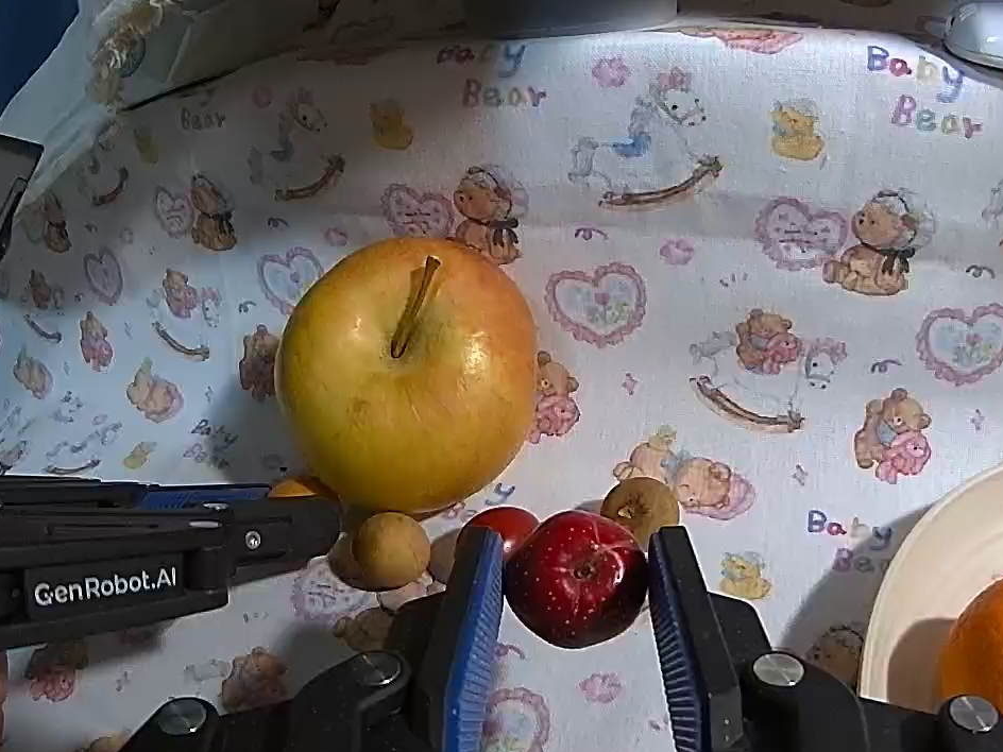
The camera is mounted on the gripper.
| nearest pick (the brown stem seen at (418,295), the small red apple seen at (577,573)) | The small red apple. |
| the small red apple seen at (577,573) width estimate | 1.0 in. |
